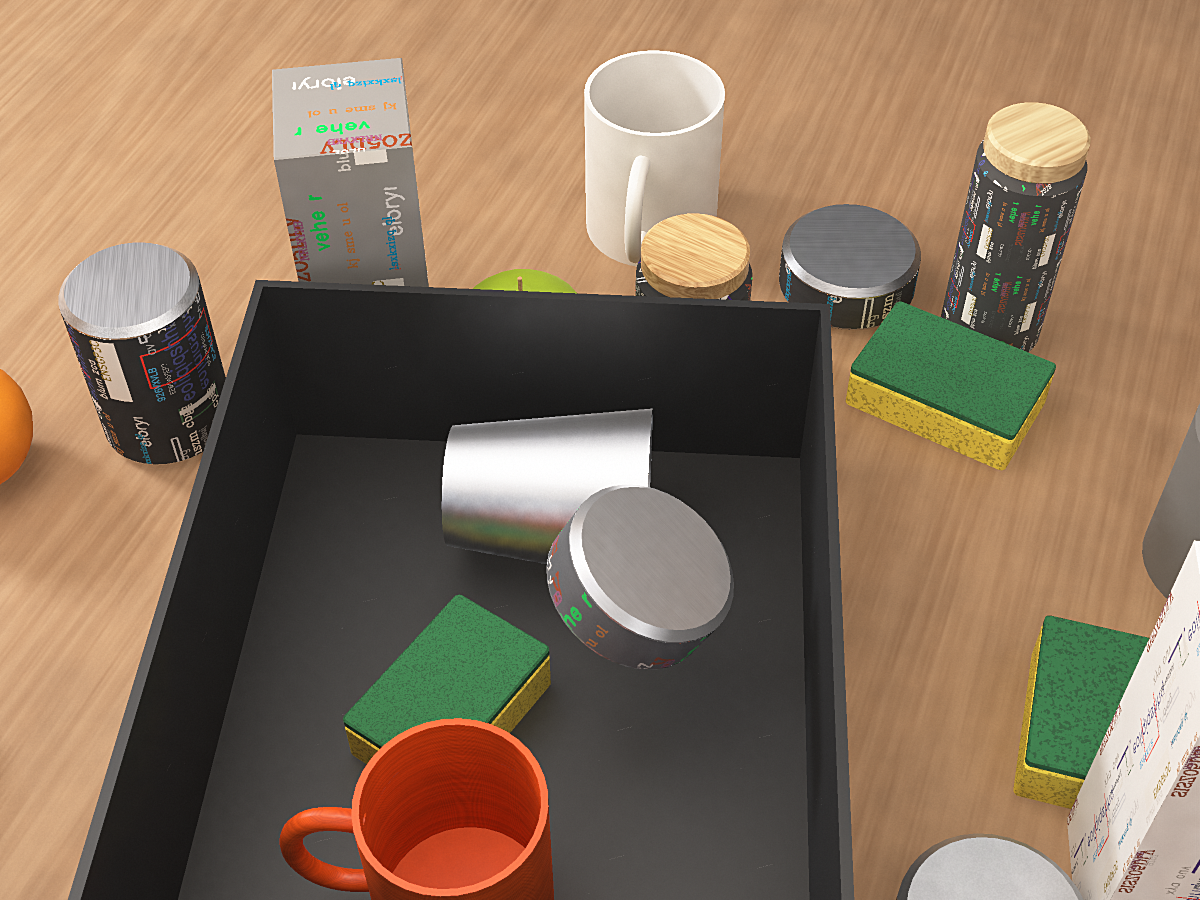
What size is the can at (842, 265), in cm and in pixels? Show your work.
Real size: about 8.3 cm
Opposite edges: (781, 257), (917, 276)
Size in pixels = sqrt((917 - 781)^2 + (276 - 257)^2) = 137 px
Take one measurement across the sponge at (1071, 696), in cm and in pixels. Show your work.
Real size: about 9.3 cm
Opposite edges: (1034, 799), (1097, 626)
Size in pixels = sqrt((1097 - 1034)^2 + (799 - 626)^2) = 184 px
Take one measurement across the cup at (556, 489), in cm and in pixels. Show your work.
Real size: about 10.6 cm
Opposite edges: (442, 499), (649, 481)
Size in pixels = sqrt((649 - 442)^2 + (499 - 481)^2) = 208 px
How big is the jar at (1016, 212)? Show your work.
Real size: about 13.8 cm
Opposite edges: (982, 333), (1048, 104)
Size in pixels = sqrt((1048 - 982)^2 + (333 - 104)^2) = 238 px
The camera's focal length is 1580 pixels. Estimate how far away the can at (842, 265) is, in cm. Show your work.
Distance = focal length * real size / size in pixels = 1580 * 8.3 / 137 = 95.7 cm
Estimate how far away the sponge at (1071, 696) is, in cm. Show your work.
Distance = focal length * real size / size in pixels = 1580 * 9.3 / 184 = 79.9 cm
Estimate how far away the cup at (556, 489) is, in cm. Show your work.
Distance = focal length * real size / size in pixels = 1580 * 10.6 / 208 = 80.5 cm
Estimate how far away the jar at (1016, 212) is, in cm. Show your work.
Distance = focal length * real size / size in pixels = 1580 * 13.8 / 238 = 91.6 cm
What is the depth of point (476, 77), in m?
1.14
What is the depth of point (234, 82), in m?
1.14
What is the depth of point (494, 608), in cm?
83.6
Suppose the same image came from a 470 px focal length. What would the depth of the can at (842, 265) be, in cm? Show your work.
Distance = focal length * real size / size in pixels = 470 * 8.3 / 137 = 28.5 cm
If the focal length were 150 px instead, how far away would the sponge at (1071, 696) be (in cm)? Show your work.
Distance = focal length * real size / size in pixels = 150 * 9.3 / 184 = 7.6 cm
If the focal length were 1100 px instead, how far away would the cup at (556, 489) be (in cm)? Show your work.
Distance = focal length * real size / size in pixels = 1100 * 10.6 / 208 = 56.1 cm
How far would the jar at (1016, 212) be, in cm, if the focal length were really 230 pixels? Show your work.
Distance = focal length * real size / size in pixels = 230 * 13.8 / 238 = 13.3 cm
